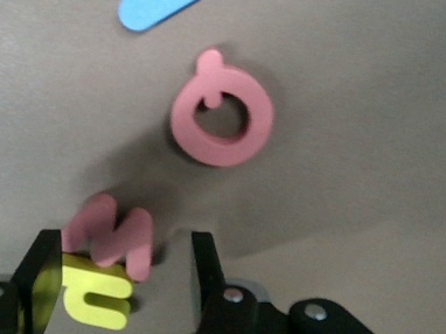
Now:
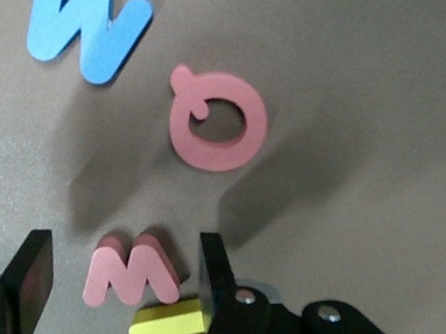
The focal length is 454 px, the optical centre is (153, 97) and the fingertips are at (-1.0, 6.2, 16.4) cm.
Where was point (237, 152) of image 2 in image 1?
[226, 152]
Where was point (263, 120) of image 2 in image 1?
[264, 135]
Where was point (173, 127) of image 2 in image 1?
[179, 104]
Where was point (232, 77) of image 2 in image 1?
[256, 83]
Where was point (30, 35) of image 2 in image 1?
out of view
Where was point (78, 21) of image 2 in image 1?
out of view
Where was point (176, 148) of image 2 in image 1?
[173, 125]
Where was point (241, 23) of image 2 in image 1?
[287, 37]
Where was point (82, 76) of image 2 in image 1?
[116, 14]
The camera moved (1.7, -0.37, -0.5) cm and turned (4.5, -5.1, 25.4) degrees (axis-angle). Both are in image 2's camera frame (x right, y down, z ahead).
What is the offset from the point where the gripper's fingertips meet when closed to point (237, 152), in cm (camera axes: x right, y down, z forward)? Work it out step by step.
Match in image 1: (226, 152)
Lens distortion: small
Corrected for the turn = (226, 152) rotated by (-4.5, 5.1, -25.4) degrees = (293, 142)
Shift in x = 293 - 237 = 56 px
Pixels from centre = 293 - 153 = 140 px
Depth = (focal length * move right - pixels from centre * move ahead) / shift = (454 * 1.7 - 140 * (-0.5)) / 56 = (771.8 - (-70)) / 56 = 841.8 / 56 = 15.0 cm
Right of the camera = (x - centre x) * depth / focal length = (237 - 153) * 15.0 / 454 = 2.8 cm
Down from the camera = (y - centre y) * depth / focal length = (152 - 97) * 15.0 / 454 = 1.8 cm
From the fingertips = (right, down, depth) - fingertips = (2.8, 1.8, 15.0) - (-1.0, 6.2, 16.4) = (3.8, -4.4, -1.4) cm
Is that point where the fingertips would close? no
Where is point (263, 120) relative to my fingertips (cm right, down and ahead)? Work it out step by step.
Match in image 1: (264, 135)
Lens distortion: small
Corrected for the turn = (264, 135) rotated by (-4.5, 5.1, -25.4) degrees = (321, 109)
Shift in x = 321 - 263 = 58 px
Pixels from centre = 321 - 153 = 168 px
Depth = (focal length * move right - pixels from centre * move ahead) / shift = (454 * 1.7 - 168 * (-0.5)) / 58 = (771.8 - (-84)) / 58 = 855.8 / 58 = 14.8 cm
Right of the camera = (x - centre x) * depth / focal length = (263 - 153) * 14.8 / 454 = 3.6 cm
Down from the camera = (y - centre y) * depth / focal length = (120 - 97) * 14.8 / 454 = 0.7 cm
From the fingertips = (right, down, depth) - fingertips = (3.6, 0.7, 14.8) - (-1.0, 6.2, 16.4) = (4.6, -5.5, -1.6) cm
Is that point where the fingertips would close? no
